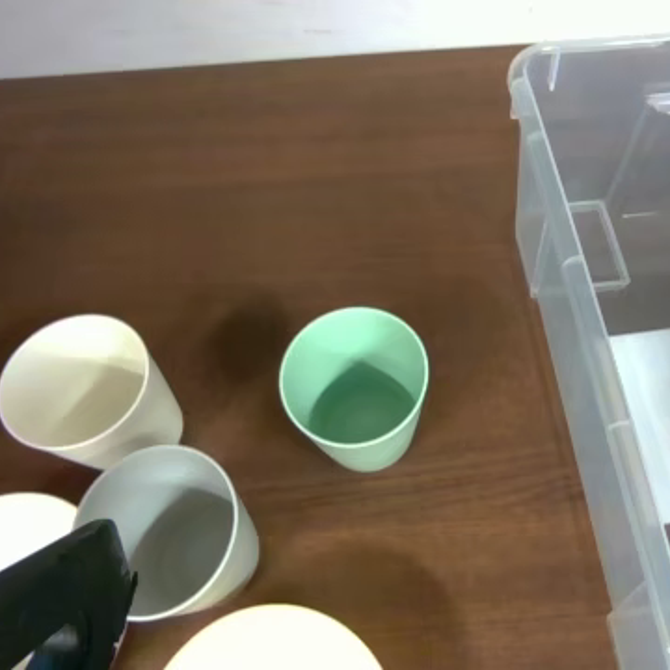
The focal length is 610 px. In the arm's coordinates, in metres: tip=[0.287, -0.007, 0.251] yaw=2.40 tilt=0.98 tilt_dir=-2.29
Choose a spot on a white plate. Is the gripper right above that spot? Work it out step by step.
White plate: at (274, 635)
Spot straight below the gripper: (428, 645)
Error right in the image ≈ -0.077 m
Error up in the image ≈ 0.003 m
Image right, in the arm's axes = (cos(yaw), sin(yaw)) = (cos(2.40), sin(2.40)) = (-0.737, 0.675)
Image up, in the arm's axes = (-sin(yaw), cos(yaw)) = (-0.675, -0.737)
Move = error right · image right + error up · image up = -0.077 · (-0.737, 0.675) + 0.003 · (-0.675, -0.737) = (0.055, -0.054) m
Goal = tip + move = (0.287, -0.007) + (0.055, -0.054) = (0.342, -0.061) m
Length of the move = √(0.055² + (-0.054)²) = 0.077 m
Lined up (within 0.02 m)? 0.077 ≥ 0.02, so no
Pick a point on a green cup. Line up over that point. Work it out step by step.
Green cup: at (356, 361)
Spot straight below the gripper: (428, 645)
Error right in the image ≈ -0.044 m
Error up in the image ≈ 0.153 m
Image right, in the arm's axes = (cos(yaw), sin(yaw)) = (cos(2.40), sin(2.40)) = (-0.737, 0.675)
Image up, in the arm's axes = (-sin(yaw), cos(yaw)) = (-0.675, -0.737)
Move = error right · image right + error up · image up = -0.044 · (-0.737, 0.675) + 0.153 · (-0.675, -0.737) = (-0.071, -0.142) m
Goal = tip + move = (0.287, -0.007) + (-0.071, -0.142) = (0.216, -0.149) m
Length of the move = √((-0.071)² + (-0.142)²) = 0.159 m
Lined up before moving (within 0.02 m)? 0.159 ≥ 0.02, so no
